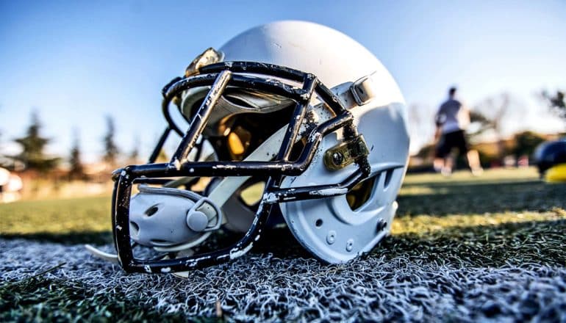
[request] the football helmet at column 268, row 153, width
(1) 9 inches (2) 13 inches (3) 6 inches (4) 4 inches
[reply] 1
[request] Need to know how long the football helmet at column 268, row 153 is before moving on.
(1) 12 inches (2) 26 inches
[reply] 1
[request] please estimate depth for the chin strap buckle at column 345, row 153
(1) 13 inches (2) 22 inches (3) 8 inches
[reply] 1
